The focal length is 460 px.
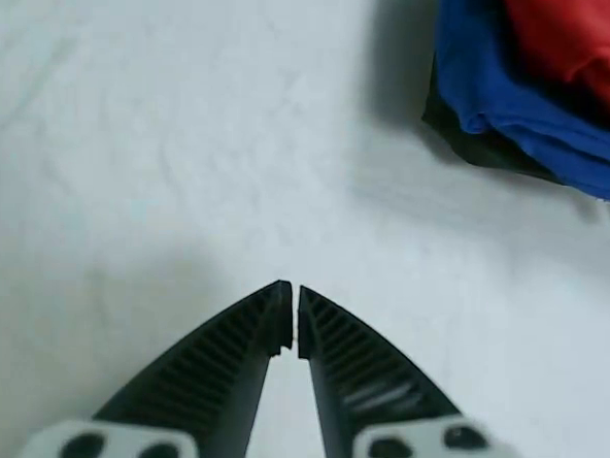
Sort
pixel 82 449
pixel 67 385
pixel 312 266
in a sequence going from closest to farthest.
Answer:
pixel 82 449, pixel 67 385, pixel 312 266

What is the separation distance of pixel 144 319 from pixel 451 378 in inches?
4.46

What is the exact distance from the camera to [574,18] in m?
0.146

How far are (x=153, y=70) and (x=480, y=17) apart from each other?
128mm

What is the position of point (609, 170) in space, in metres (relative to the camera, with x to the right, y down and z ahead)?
(0.115, -0.022, 0.174)

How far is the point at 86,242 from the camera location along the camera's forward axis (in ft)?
0.523

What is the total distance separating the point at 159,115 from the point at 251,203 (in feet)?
0.163

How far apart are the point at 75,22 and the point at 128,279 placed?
0.106 m

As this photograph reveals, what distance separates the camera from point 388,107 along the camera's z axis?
211mm

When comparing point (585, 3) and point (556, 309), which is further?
point (556, 309)

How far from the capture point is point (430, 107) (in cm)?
20.5

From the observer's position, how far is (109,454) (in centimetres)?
7.2

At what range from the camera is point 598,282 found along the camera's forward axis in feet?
0.678

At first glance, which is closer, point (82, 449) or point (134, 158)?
point (82, 449)

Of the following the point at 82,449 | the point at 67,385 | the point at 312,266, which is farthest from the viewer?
the point at 312,266

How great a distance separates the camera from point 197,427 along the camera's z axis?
0.082 meters

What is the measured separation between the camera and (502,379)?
18.0 cm

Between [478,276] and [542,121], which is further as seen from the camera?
[478,276]

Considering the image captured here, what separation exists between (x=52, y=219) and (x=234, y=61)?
9.6cm

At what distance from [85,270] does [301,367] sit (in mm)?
80

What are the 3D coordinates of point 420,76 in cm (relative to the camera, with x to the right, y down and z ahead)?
(5.5, -7.3, 22.1)

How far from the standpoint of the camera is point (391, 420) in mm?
82

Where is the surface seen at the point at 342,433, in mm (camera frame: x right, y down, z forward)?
(7, 36, 81)
